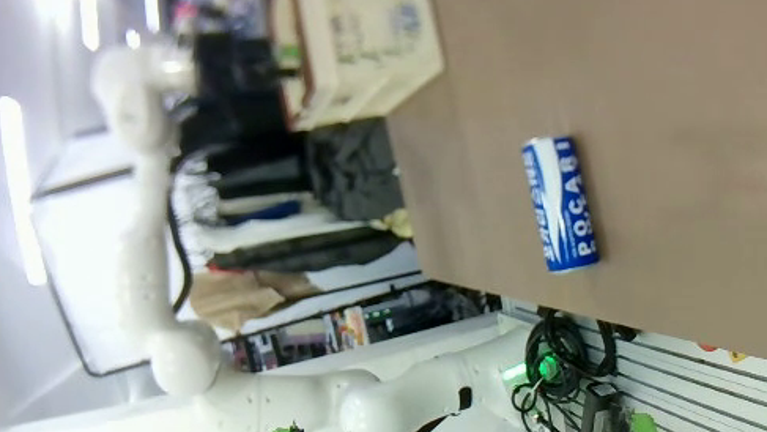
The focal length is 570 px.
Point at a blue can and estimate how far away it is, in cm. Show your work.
Location: (561, 201)
Edge pixels: (546, 138), (574, 270)
Apparent span = sqrt((574 - 546)**2 + (270 - 138)**2) = 135 px
Physical span ~ 13.1 cm
Depth = focal length * physical span / apparent span = 570 * 13.1 / 135 = 55.3 cm
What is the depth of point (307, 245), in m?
1.80
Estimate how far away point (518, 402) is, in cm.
100.1
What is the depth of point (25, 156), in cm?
196.1
